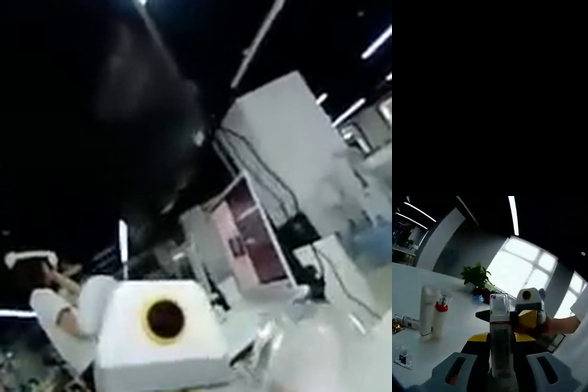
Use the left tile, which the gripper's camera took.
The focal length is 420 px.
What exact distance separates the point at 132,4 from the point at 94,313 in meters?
0.578

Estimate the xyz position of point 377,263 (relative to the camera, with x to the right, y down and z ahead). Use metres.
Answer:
(1.669, 0.642, 3.596)

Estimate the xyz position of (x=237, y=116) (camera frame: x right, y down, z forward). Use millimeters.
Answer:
(485, -963, 5011)

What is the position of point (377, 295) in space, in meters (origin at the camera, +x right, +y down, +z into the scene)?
(1.400, 0.799, 3.003)

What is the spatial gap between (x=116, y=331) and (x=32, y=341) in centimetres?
565.8

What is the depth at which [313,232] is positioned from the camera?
4493mm

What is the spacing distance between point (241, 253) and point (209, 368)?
0.715 metres

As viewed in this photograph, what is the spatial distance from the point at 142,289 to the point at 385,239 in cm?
367.1

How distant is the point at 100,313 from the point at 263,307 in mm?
651

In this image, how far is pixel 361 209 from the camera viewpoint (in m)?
4.030

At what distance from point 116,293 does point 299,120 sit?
4.891 metres

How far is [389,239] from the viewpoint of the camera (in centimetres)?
342.5

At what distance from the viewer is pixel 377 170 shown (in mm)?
3543

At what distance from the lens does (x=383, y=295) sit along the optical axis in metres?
2.919

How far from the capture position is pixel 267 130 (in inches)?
189.43

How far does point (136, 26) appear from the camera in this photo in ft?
2.269

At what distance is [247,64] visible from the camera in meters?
4.424

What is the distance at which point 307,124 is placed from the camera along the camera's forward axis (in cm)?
483.6
